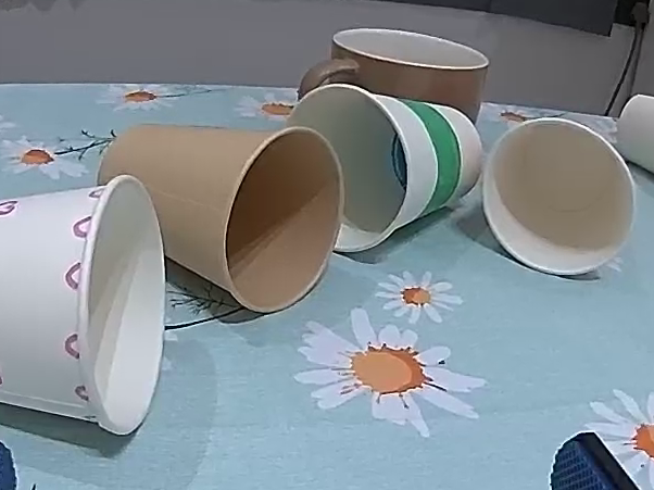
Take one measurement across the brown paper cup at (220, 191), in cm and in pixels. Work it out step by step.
Actual size ≈ 5.7 cm
Edges: (219, 285), (221, 129)
Apparent size = sqrt((221 - 219)^2 + (285 - 129)^2) = 156 px
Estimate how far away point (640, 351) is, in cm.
25.3
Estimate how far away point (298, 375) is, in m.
0.227
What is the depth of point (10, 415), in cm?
19.5
